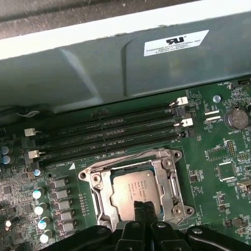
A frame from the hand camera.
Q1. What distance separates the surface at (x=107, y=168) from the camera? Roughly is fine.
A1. 20 centimetres.

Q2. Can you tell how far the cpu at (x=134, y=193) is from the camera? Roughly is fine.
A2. 19 centimetres.

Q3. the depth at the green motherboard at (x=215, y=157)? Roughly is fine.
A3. 20 centimetres.

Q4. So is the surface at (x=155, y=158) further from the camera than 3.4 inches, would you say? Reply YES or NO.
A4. YES.

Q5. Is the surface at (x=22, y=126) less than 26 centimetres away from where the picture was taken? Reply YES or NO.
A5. YES.

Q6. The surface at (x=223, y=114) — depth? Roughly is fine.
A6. 21 centimetres.

